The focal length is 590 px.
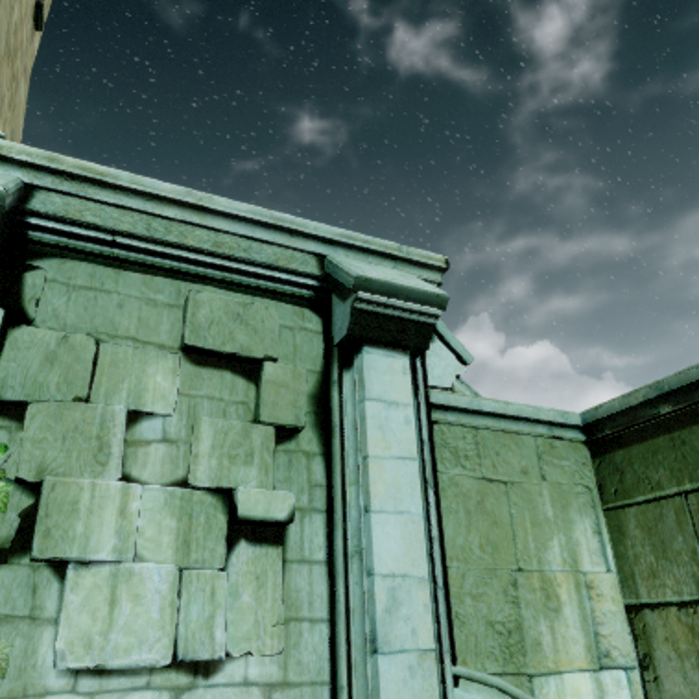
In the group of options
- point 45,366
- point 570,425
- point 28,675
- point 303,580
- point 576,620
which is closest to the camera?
point 28,675

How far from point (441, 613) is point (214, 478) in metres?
2.18

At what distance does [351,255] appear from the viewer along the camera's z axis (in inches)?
224

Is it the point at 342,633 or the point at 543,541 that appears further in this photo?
the point at 543,541

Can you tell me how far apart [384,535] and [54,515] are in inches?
91.2

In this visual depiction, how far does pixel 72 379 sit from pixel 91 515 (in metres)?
1.00

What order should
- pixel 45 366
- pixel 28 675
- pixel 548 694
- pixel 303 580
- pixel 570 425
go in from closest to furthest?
1. pixel 28 675
2. pixel 45 366
3. pixel 303 580
4. pixel 548 694
5. pixel 570 425

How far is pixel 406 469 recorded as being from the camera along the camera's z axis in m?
4.80

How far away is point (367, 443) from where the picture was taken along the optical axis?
4742mm

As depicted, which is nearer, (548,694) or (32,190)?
(32,190)

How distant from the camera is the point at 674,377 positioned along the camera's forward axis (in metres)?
5.83

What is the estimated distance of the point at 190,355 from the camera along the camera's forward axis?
4786mm

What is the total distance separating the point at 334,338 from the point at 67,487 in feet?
7.93

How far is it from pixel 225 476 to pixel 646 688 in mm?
4561

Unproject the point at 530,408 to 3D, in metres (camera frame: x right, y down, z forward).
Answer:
(1.94, 0.64, 6.49)

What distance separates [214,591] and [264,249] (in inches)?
112

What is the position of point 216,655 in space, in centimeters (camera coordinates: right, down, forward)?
(-88, 200, 385)

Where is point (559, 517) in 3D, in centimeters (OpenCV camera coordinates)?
(215, 173, 620)

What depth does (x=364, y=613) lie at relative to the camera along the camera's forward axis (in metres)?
4.27

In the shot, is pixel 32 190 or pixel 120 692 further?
pixel 32 190

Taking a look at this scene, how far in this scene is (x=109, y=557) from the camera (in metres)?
3.82

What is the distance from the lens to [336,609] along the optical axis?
4.28 metres

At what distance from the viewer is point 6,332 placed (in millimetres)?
4145
